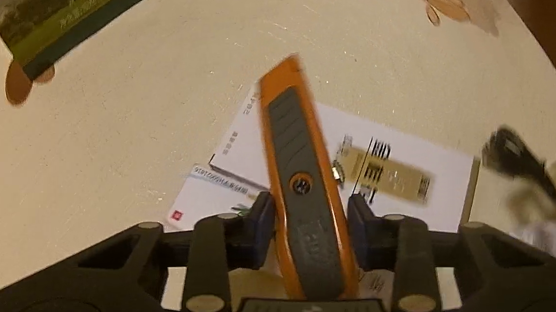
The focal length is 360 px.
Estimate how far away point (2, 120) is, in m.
0.22
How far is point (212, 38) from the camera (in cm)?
28.2
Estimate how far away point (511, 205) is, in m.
0.22
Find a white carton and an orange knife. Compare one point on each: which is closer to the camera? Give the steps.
White carton: pixel (400, 163), depth ≈ 19.3 cm
Orange knife: pixel (299, 163), depth ≈ 15.4 cm
Compare the depths: 15.4 < 19.3
Closer to the camera: orange knife
